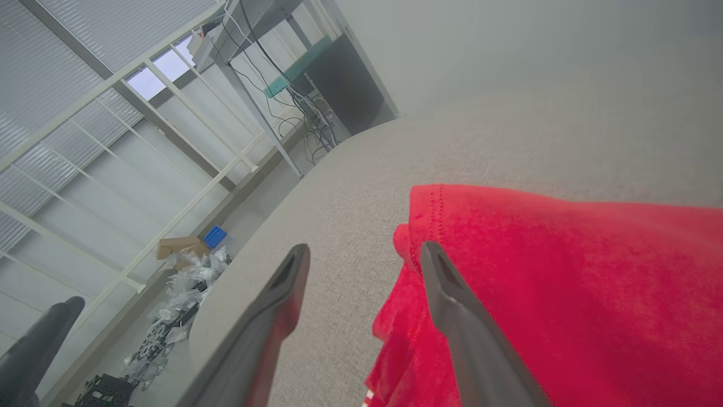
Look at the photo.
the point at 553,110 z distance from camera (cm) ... 24.4
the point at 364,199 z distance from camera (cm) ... 33.7
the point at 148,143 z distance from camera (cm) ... 185.5
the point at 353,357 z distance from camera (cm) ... 19.9
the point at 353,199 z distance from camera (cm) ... 35.2
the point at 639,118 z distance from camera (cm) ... 18.4
